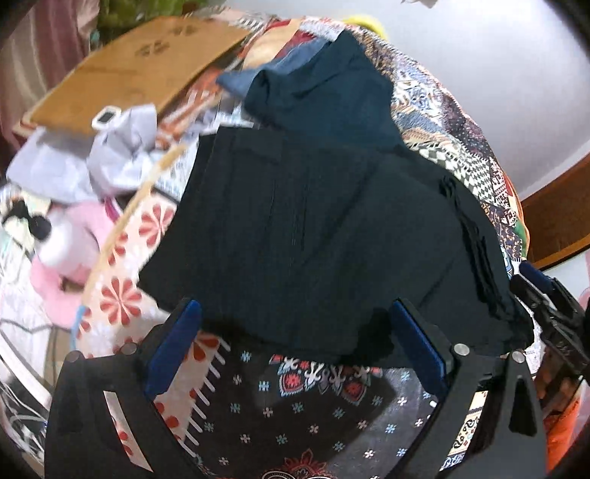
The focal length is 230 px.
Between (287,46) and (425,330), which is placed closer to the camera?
(425,330)

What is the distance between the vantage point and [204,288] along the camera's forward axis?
14.2 centimetres

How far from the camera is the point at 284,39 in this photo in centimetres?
39.5

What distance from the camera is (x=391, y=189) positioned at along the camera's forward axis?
0.653ft

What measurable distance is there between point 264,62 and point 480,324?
502 mm

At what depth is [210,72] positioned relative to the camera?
372mm

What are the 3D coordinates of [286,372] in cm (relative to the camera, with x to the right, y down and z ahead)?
(-0.5, 7.7, 11.9)

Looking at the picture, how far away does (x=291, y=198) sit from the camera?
192 mm

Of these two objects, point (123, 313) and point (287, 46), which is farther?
point (287, 46)

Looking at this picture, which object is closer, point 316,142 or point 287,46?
point 316,142

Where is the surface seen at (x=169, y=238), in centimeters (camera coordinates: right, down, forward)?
(-9.6, -0.1, 16.0)

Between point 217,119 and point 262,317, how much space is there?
0.23 m

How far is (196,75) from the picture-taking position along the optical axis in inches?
12.81

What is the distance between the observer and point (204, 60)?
33.6 cm

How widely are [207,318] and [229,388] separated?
46mm

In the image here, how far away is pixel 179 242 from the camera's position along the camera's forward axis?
0.16 m

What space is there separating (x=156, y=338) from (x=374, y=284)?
0.13 meters
